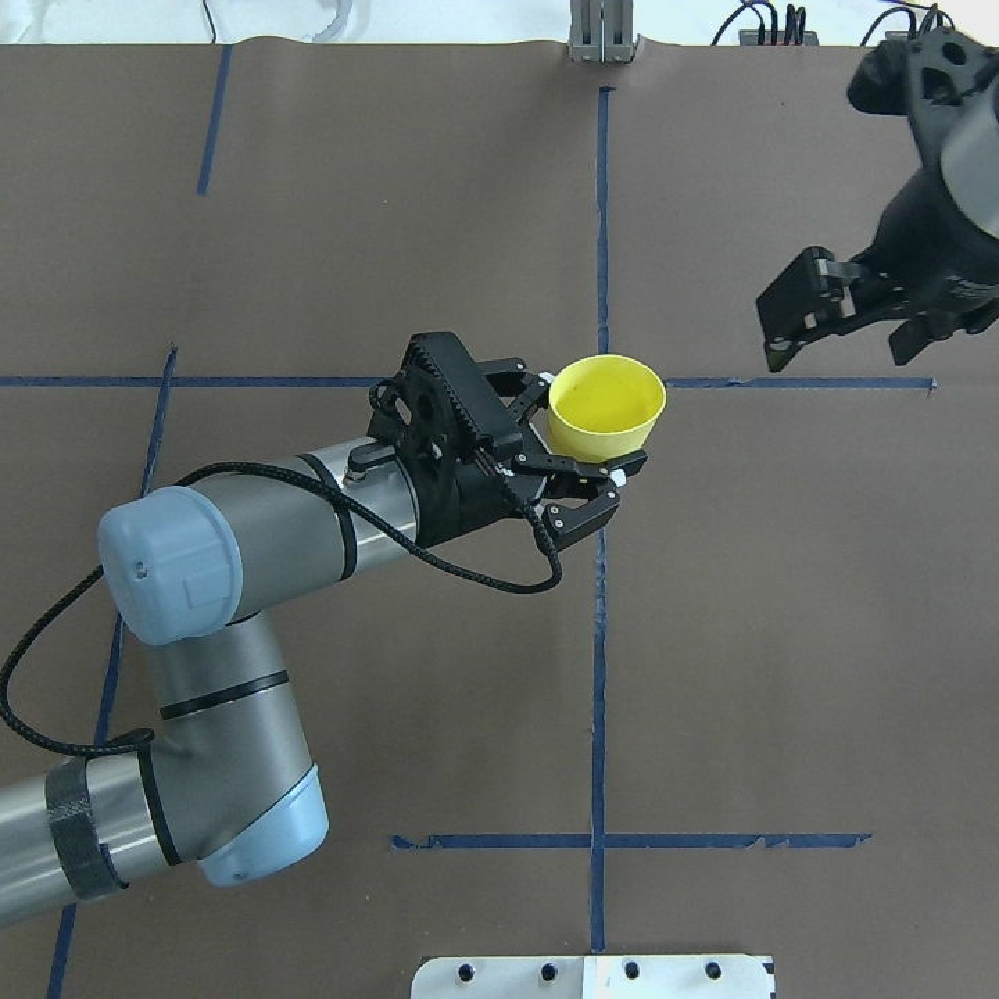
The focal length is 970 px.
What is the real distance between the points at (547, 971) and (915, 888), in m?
0.285
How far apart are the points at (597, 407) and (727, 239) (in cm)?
33.0
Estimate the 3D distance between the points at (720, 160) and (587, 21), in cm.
19.4
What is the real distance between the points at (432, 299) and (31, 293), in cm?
38.4
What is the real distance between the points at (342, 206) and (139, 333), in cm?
22.8
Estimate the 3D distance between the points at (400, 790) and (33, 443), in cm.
45.9
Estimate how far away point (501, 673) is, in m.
0.801
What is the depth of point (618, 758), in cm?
77.9
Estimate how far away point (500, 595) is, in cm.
82.0
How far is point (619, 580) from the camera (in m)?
0.830
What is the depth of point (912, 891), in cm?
74.2
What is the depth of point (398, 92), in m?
1.021
